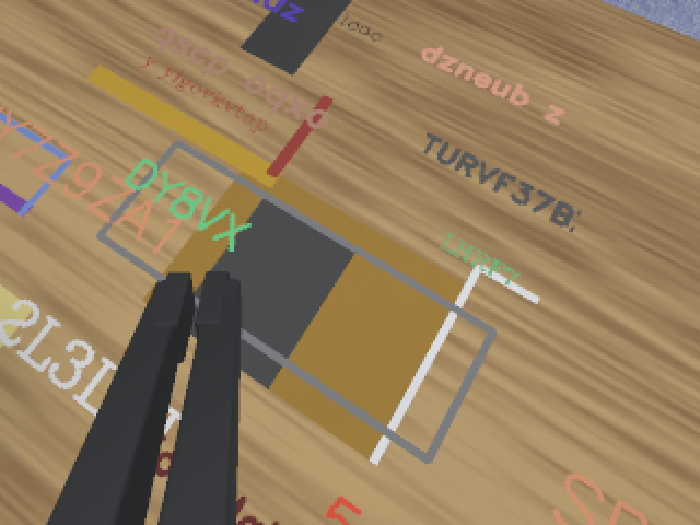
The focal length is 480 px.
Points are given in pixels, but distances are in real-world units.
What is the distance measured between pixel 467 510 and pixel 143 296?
5.11 inches

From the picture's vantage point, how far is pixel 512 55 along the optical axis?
221 millimetres

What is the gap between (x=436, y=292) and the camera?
0.185 meters

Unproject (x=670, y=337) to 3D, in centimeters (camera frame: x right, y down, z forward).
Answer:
(11.0, 2.5, 18.9)

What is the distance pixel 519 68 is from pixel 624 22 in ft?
0.186

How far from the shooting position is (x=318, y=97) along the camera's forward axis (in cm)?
20.4

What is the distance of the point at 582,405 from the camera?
0.586 ft

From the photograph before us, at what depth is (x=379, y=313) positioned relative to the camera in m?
0.180

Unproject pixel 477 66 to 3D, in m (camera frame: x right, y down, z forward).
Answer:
(0.055, -0.087, 0.217)

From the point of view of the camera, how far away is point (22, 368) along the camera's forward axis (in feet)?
0.521

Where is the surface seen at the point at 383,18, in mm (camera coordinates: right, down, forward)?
(15, -113, 220)

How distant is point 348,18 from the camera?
0.218 metres

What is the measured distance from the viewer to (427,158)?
201mm

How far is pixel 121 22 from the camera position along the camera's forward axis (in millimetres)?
205
